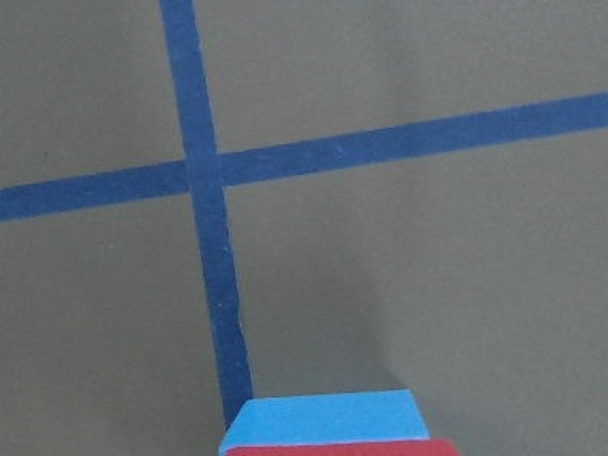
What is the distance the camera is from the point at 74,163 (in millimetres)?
220

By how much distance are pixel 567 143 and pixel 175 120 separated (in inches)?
4.61

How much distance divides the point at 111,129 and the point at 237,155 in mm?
40

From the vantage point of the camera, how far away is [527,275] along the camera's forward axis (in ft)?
0.698

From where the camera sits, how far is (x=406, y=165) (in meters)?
0.215

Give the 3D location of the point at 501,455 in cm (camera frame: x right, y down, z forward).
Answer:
(5.9, 6.9, 21.4)

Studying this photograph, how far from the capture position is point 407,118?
0.215 meters

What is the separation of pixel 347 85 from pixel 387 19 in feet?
0.074

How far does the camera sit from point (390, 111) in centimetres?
21.5

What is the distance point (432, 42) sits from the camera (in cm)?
21.4

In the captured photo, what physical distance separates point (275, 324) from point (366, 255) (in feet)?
0.114

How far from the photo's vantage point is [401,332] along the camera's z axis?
0.215 metres

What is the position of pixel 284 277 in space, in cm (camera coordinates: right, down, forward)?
(-0.6, 1.5, 21.7)

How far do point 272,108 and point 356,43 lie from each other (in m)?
0.032

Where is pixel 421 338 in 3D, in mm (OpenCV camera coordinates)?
(35, 33, 215)

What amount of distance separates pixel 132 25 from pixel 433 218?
0.109 meters

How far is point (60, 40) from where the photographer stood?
220 millimetres

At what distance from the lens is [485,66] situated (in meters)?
0.213
